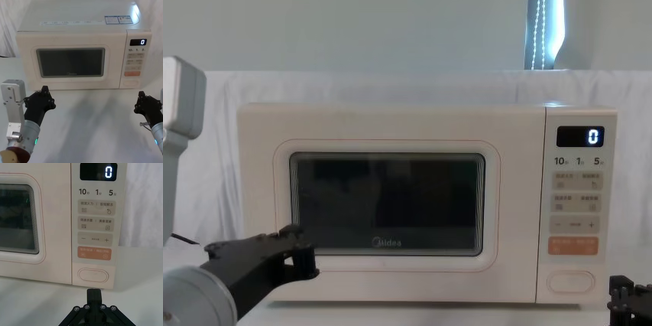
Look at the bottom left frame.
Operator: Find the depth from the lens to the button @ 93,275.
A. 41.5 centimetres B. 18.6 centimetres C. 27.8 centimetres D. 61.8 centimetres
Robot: C
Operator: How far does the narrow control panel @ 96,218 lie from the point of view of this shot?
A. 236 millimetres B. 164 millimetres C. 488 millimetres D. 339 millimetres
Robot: A
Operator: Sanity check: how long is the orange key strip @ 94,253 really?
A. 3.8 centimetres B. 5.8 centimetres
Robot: B
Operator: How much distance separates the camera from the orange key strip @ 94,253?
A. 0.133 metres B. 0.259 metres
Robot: B
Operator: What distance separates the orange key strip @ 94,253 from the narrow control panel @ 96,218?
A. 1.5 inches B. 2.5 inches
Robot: B
